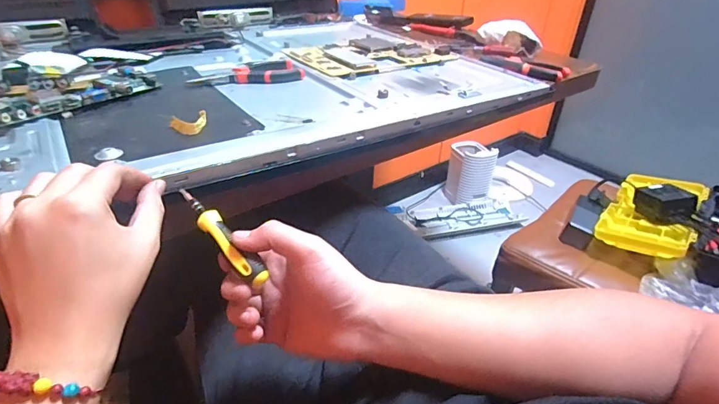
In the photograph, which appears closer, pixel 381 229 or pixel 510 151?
pixel 381 229

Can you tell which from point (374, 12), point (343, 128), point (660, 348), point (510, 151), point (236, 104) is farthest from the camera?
point (510, 151)

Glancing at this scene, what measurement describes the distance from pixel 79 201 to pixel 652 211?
0.865m

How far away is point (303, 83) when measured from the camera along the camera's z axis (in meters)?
0.601

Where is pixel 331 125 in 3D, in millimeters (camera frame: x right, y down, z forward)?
(-31, -87, 473)

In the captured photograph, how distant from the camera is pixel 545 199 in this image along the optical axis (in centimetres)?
174.2

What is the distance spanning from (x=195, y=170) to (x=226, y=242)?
93mm

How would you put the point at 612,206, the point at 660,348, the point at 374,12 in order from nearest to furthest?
the point at 660,348 → the point at 612,206 → the point at 374,12

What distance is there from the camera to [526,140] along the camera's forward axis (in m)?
1.973

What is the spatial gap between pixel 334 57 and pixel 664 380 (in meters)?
0.590

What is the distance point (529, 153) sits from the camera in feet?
6.472

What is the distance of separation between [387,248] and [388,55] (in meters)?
0.392

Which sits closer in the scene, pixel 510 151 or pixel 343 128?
pixel 343 128

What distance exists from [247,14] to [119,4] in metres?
0.229

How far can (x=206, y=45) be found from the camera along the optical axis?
723 millimetres

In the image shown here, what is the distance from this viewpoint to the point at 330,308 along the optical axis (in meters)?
0.308

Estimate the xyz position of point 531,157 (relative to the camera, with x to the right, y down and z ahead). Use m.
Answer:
(0.811, -0.210, 1.951)

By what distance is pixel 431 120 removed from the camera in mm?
517

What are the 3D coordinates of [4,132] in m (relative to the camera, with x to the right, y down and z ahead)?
(-0.349, -0.068, 0.419)

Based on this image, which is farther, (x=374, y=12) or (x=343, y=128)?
(x=374, y=12)

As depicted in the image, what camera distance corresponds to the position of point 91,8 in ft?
2.476

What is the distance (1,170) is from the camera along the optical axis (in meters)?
0.353

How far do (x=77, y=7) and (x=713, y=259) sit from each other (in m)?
1.142
